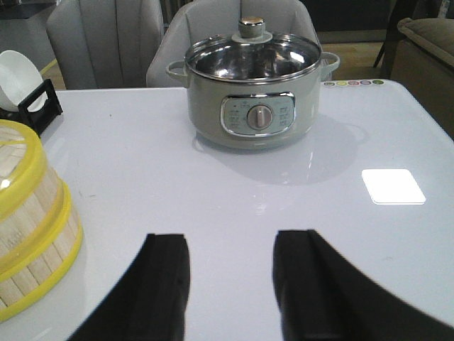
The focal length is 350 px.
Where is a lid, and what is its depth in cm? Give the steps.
Pixel: (282, 53)
Opposite edges: (188, 50), (320, 50)
Span in the image = 320 − 188 = 132 px
Real span ≈ 23.7 cm
Distance from the camera = focal length × real span / span in the image = 350 × 23.7 / 132 = 62.8 cm
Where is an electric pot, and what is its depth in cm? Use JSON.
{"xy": [251, 81], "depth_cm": 52.8}
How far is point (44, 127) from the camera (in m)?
0.715
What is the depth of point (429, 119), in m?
0.683
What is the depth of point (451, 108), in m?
1.226
